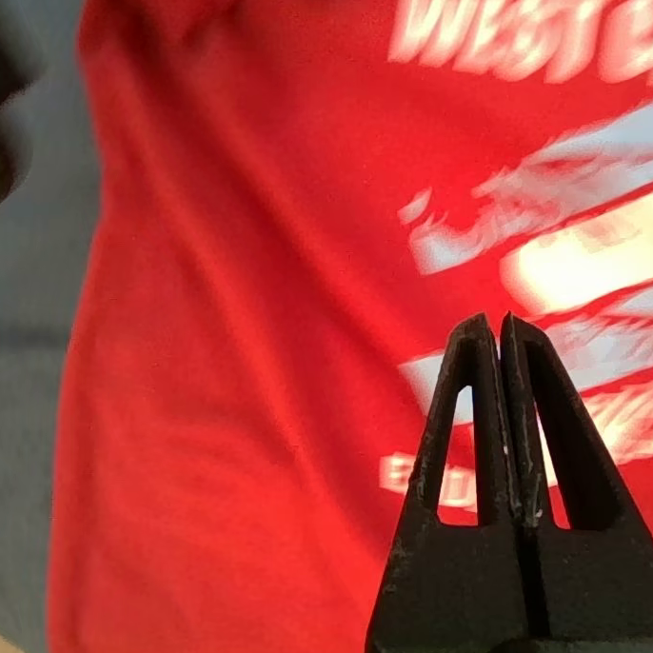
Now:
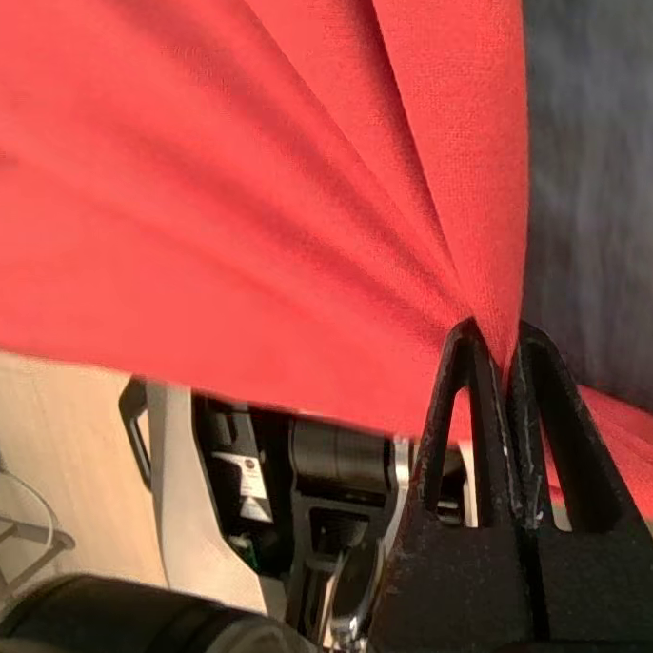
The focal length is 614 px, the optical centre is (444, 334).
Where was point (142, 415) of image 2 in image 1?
out of view
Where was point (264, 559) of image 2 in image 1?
out of view
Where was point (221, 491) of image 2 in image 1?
out of view
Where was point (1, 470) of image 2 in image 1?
out of view
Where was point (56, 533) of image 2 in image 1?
out of view
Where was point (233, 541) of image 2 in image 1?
out of view
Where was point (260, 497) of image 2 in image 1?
out of view
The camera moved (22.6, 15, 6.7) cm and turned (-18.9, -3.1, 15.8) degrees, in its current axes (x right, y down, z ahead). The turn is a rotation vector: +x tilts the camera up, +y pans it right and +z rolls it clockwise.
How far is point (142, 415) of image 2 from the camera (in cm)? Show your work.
In image 1: out of view, so can't triangulate
Depth: about 75.9 cm
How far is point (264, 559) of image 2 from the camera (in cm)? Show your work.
In image 1: out of view, so can't triangulate
Depth: about 78.6 cm
